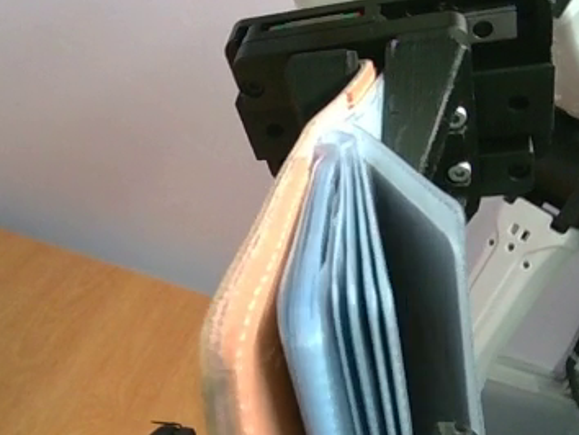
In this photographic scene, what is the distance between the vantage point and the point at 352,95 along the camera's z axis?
15.2cm

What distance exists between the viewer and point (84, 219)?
90.2 cm

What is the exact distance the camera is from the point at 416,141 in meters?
0.159

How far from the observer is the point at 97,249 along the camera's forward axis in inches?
36.12

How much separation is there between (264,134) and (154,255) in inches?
28.22

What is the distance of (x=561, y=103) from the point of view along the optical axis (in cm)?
46.3

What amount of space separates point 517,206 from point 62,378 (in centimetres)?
48.8

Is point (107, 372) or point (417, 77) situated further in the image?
point (107, 372)

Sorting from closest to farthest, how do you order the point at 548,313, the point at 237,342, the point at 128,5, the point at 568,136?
the point at 237,342 → the point at 568,136 → the point at 128,5 → the point at 548,313

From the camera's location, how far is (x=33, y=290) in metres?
0.791

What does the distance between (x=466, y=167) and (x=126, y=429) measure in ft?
1.776

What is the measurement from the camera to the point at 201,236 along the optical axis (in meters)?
0.879

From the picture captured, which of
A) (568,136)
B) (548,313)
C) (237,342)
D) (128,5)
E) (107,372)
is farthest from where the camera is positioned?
(548,313)

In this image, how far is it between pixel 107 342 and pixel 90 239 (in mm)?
219

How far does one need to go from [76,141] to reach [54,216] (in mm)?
122

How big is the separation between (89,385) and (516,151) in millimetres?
584

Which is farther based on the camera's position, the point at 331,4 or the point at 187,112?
the point at 187,112

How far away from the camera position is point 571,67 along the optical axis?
0.386 meters

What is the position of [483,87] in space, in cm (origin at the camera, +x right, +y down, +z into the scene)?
(6.2, -4.1, 20.3)

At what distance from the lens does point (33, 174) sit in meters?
0.889

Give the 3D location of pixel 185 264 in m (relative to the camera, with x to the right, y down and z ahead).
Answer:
(-0.145, 0.066, 0.900)

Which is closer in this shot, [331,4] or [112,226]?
[331,4]

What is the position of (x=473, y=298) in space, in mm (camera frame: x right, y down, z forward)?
(149, 66, 512)
